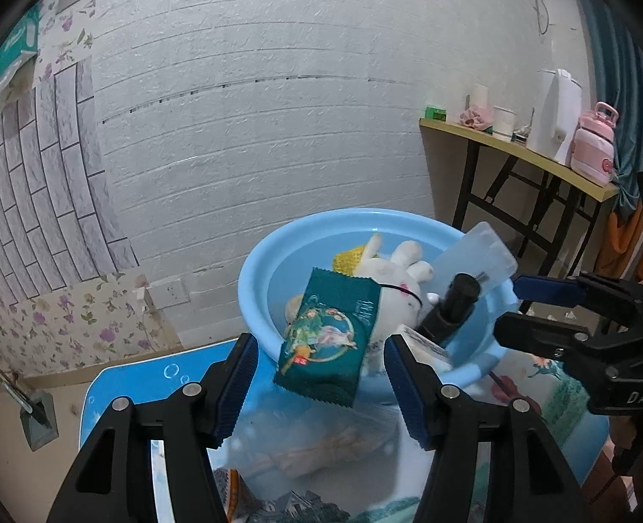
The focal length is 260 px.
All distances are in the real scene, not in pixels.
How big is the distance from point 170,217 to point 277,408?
1.809ft

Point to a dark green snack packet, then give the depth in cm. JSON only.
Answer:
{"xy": [329, 337], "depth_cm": 14.2}

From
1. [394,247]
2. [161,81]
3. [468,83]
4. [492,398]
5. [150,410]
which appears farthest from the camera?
[468,83]

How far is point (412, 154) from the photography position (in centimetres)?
74.7

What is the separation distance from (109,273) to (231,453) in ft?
2.17

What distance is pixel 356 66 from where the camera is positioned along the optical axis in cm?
53.4

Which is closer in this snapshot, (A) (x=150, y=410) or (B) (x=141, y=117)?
(A) (x=150, y=410)

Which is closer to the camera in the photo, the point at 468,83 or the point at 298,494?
the point at 298,494

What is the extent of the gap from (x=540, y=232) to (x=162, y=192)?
1.07 meters

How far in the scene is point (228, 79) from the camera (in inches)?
17.74

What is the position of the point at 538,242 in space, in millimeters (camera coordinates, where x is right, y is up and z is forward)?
(616, 61, 550)

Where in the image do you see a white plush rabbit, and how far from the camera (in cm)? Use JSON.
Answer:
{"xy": [397, 276], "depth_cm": 19.2}

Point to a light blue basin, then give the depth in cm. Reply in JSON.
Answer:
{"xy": [259, 263], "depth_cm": 23.9}

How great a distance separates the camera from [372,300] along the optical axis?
15.8cm

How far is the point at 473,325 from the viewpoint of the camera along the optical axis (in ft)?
0.68

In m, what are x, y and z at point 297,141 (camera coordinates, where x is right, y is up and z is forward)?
(-0.060, 0.300, 0.601)

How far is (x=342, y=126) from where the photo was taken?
0.62 metres

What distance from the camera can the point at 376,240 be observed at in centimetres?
21.2

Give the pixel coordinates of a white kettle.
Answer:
(556, 114)

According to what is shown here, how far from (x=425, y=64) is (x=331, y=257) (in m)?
0.72

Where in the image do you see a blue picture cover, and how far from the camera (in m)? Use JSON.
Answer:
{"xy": [149, 378], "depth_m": 0.223}

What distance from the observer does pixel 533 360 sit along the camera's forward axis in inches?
8.58
